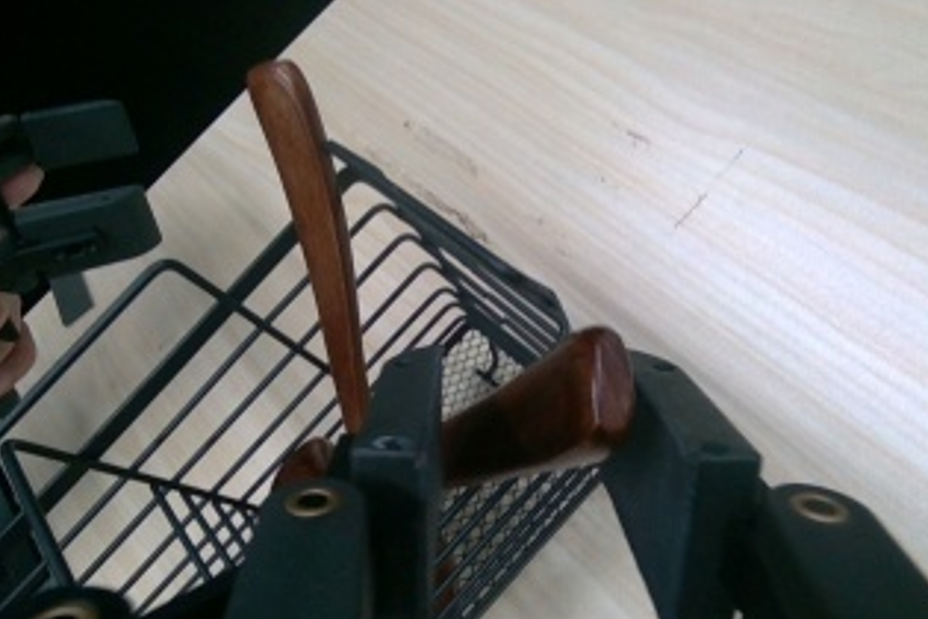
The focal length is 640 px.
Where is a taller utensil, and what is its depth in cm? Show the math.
Location: (310, 219)
Edge pixels: (302, 249), (348, 236)
Apparent size = √((348 − 302)² + (249 − 236)²) = 48 px
Real size ≈ 1.2 cm
Depth = focal length × real size / apparent size = 640 × 1.2 / 48 = 16.0 cm
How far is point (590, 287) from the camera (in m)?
0.275
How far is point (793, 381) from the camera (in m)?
0.235
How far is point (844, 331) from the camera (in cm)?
23.6
